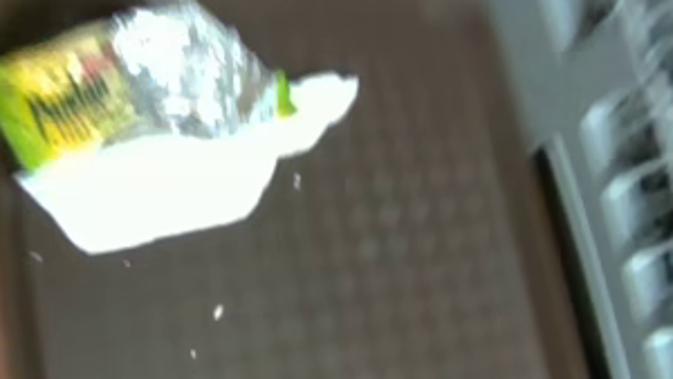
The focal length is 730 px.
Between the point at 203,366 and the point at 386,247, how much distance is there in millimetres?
123

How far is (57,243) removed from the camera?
1.120ft

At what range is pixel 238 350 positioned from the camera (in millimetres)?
363

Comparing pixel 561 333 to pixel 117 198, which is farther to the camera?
pixel 561 333

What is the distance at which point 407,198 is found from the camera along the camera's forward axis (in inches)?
16.77

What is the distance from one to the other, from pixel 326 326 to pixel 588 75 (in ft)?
0.63

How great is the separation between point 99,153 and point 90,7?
0.09 metres

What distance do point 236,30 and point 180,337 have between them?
0.17m

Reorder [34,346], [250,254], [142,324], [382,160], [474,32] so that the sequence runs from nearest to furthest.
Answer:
[34,346] < [142,324] < [250,254] < [382,160] < [474,32]

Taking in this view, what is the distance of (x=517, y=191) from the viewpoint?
0.45 m

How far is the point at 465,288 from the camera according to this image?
0.42m

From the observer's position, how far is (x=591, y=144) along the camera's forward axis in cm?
41.7

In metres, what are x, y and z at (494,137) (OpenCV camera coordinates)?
(0.091, -0.030, 0.458)

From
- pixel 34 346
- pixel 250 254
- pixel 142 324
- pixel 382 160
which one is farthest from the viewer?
pixel 382 160

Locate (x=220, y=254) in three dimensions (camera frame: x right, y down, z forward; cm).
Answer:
(-6.1, 3.4, 37.4)

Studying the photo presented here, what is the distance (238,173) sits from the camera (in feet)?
1.23

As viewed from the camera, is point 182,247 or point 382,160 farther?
point 382,160

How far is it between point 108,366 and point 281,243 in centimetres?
11.1

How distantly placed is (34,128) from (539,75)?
0.28 meters

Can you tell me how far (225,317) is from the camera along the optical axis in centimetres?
36.5

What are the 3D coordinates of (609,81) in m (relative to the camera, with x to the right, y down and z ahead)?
(0.135, -0.054, 0.404)

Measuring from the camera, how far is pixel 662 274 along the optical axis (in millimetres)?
399

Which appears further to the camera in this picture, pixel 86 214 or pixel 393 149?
pixel 393 149
